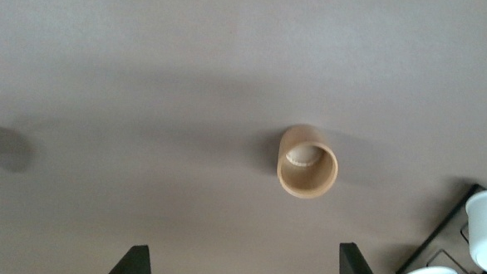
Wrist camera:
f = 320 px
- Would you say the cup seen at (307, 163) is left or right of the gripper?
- right
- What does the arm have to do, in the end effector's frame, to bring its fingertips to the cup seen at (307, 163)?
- 82 millimeters right; 39 millimeters down; 377 millimeters forward
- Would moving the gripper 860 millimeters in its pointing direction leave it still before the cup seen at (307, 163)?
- nope
